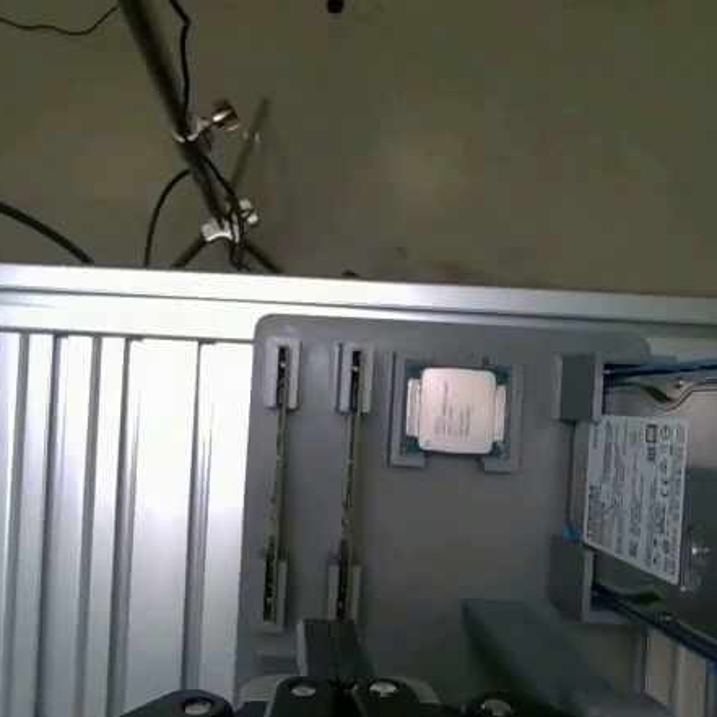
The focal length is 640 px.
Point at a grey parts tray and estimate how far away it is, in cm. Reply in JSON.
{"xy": [451, 529], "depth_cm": 33.1}
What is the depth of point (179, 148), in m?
0.542
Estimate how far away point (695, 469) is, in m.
0.228
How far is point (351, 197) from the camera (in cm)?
120.4
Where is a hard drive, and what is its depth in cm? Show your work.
Position in the image: (683, 472)
Endpoints: (682, 373), (682, 643)
Size in pixels = 643 - 373 = 270 px
True size ≈ 10.0 cm
Distance = focal length * true size / size in pixels = 640 * 10.0 / 270 = 23.7 cm
